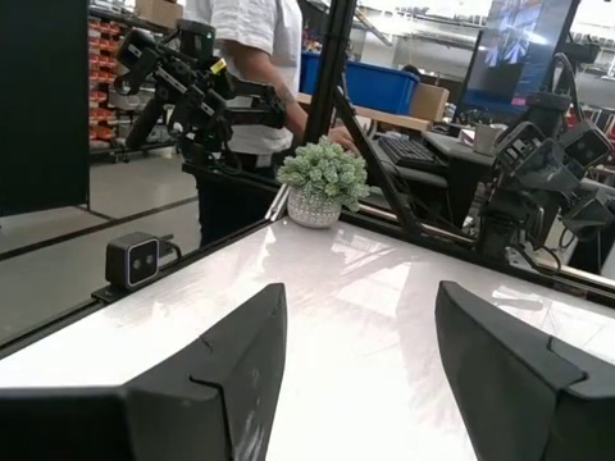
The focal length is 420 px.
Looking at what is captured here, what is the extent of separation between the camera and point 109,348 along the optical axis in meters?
0.34

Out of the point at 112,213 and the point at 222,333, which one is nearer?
the point at 222,333

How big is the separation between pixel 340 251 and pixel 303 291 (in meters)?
0.15

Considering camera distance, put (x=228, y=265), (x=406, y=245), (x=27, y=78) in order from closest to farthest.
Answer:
1. (x=228, y=265)
2. (x=406, y=245)
3. (x=27, y=78)

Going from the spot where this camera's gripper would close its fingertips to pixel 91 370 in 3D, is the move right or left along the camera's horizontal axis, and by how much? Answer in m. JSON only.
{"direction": "left", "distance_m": 0.175}

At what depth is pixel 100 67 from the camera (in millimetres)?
3044

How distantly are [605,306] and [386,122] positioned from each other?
161.1 centimetres

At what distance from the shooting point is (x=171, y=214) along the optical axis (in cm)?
285.9

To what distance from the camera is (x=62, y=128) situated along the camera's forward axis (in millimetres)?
2402

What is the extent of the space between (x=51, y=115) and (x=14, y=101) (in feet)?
0.65

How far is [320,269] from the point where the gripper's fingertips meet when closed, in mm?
456

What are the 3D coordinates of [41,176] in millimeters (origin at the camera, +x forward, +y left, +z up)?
(2383, 1493, 306)

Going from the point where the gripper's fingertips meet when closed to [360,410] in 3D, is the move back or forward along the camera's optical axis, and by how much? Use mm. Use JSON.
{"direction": "forward", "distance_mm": 223}

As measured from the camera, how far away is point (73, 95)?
2.40 m

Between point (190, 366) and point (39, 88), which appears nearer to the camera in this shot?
point (190, 366)

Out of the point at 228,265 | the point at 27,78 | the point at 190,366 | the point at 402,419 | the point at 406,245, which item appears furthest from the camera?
the point at 27,78

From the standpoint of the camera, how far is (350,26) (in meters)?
0.74

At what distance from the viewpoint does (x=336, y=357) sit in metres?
0.39

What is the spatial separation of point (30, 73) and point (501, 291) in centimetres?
246.7

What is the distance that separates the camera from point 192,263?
20.03 inches

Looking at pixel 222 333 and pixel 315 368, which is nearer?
pixel 222 333

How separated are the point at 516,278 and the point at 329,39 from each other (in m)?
0.52

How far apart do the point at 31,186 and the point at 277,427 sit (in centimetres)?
257.2

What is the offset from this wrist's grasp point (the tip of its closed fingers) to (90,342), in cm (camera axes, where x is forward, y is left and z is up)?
(23.5, 19.1, -7.2)

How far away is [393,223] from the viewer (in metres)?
0.77

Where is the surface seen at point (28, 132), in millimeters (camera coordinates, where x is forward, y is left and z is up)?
(2248, 1475, 520)

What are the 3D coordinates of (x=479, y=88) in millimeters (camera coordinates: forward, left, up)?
(1354, -568, 465)
